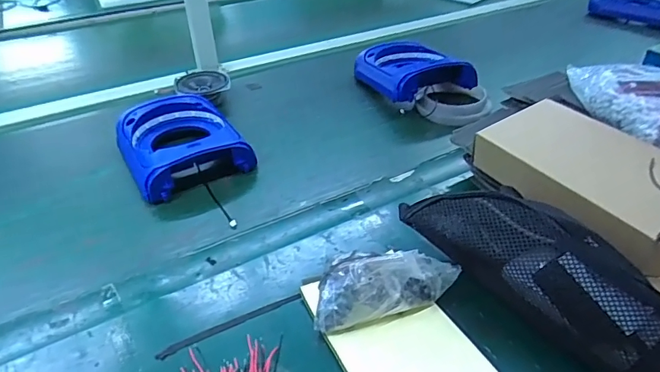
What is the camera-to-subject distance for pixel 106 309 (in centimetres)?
49.4

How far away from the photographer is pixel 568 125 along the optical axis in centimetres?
56.5

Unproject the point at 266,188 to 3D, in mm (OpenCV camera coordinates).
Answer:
(-93, 3, 678)

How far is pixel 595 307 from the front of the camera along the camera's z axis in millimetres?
392

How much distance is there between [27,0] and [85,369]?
1.21 meters

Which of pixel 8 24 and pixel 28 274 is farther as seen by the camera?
pixel 8 24

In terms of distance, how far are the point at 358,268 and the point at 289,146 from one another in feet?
1.25

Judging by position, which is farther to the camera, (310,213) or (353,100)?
(353,100)

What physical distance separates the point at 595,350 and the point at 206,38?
0.81m

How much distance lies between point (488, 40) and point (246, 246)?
1080mm

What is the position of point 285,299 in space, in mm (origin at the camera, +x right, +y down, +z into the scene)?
(-48, 123, 495)

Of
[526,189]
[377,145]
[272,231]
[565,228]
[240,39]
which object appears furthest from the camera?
[240,39]

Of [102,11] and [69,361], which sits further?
[102,11]

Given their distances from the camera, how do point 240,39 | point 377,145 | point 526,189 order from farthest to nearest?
point 240,39
point 377,145
point 526,189

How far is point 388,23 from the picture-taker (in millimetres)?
1433

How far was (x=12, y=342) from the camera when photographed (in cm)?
46.4

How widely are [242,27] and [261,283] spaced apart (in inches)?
53.84

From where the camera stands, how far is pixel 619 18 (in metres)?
1.15

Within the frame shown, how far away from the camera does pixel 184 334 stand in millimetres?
469

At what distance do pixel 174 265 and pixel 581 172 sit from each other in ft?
1.70

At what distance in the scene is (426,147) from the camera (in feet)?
2.36

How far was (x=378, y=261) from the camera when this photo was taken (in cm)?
44.4

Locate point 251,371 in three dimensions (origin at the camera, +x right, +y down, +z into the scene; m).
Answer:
(-0.073, 0.173, 0.429)
